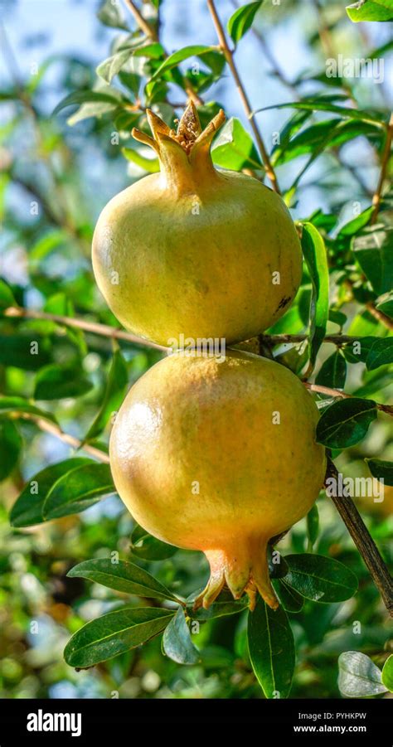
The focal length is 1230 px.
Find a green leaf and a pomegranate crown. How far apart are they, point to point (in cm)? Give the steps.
Green leaf: at (318, 288), depth: about 53.5 cm
Pomegranate crown: at (180, 136), depth: about 49.3 cm
Offset across the image: about 8.3 cm
Depth offset = 53.5 - 49.3 = 4.2 cm
Total distance = sqrt(offset across the image^2 + depth offset^2) = sqrt(8.3^2 + 4.2^2) = 9.3 cm
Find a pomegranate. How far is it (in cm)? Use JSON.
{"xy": [219, 460], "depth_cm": 44.9}
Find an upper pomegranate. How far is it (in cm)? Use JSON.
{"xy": [196, 245], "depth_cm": 46.7}
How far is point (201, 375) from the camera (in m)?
0.464
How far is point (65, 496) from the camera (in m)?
0.618
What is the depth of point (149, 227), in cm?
47.3
